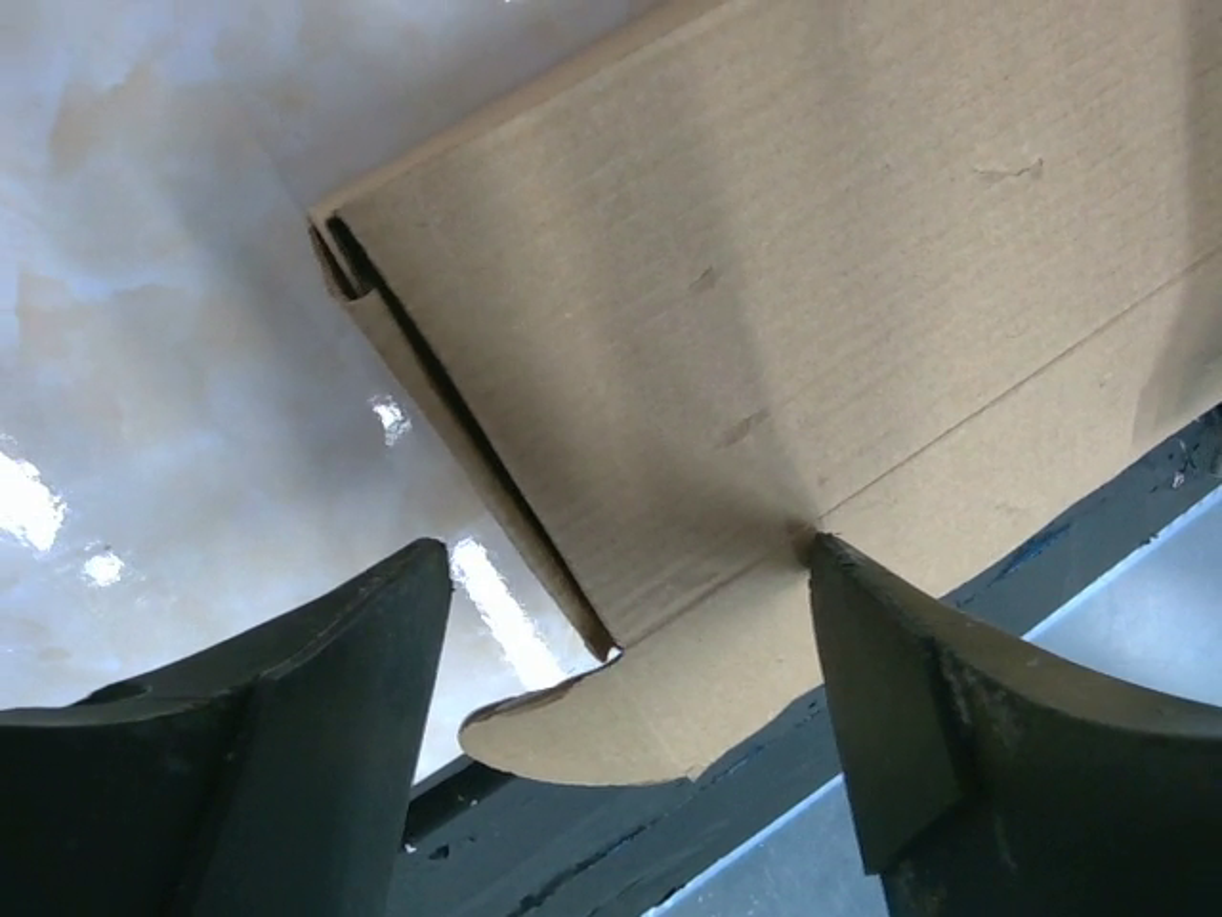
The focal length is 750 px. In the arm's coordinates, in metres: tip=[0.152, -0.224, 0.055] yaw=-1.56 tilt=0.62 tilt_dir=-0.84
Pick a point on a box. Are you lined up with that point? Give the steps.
Box: pixel (764, 287)
Spot straight below the gripper: (625, 555)
Gap right in the picture: about 0.023 m
Gap up in the picture: about 0.053 m
Picture right, in the arm's axes = (cos(yaw), sin(yaw)) = (cos(-1.56), sin(-1.56)) = (0.011, -1.000)
Picture up, in the arm's axes = (-sin(yaw), cos(yaw)) = (1.000, 0.011)
Move = gap right * picture right + gap up * picture up = 0.023 * (0.011, -1.000) + 0.053 * (1.000, 0.011) = (0.053, -0.022) m
Goal = tip + move = (0.152, -0.224) + (0.053, -0.022) = (0.205, -0.246) m
Length of the move = sqrt(0.053^2 + (-0.022)^2) = 0.057 m
Lined up (within 0.02 m)? 0.057 >= 0.02, so no
